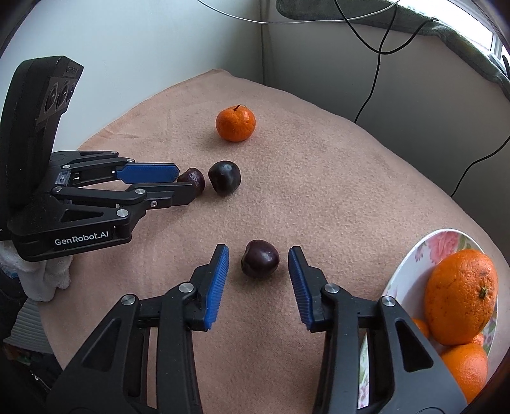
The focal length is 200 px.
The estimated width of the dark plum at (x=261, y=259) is 2.2 centimetres.
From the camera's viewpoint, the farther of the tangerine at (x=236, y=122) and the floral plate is the tangerine.
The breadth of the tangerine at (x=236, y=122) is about 4.0 centimetres.
